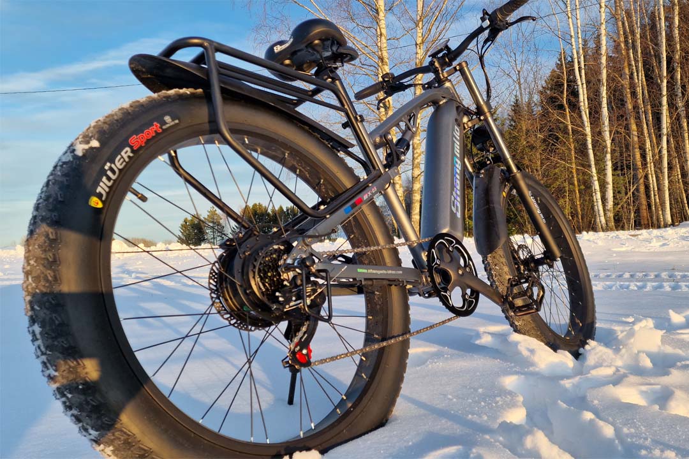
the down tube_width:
0.1 metres.
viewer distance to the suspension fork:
1.6 metres.
